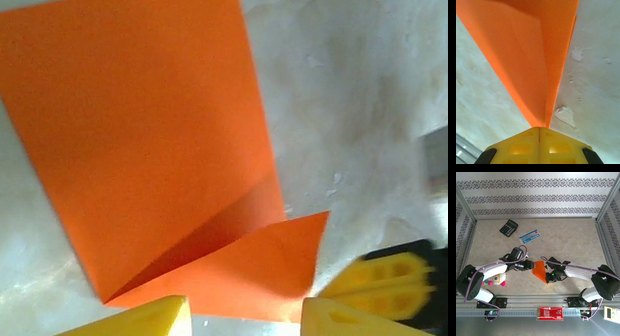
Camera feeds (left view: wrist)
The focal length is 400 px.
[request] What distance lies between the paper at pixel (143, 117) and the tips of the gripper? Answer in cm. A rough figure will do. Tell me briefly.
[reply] About 8 cm straight-line.
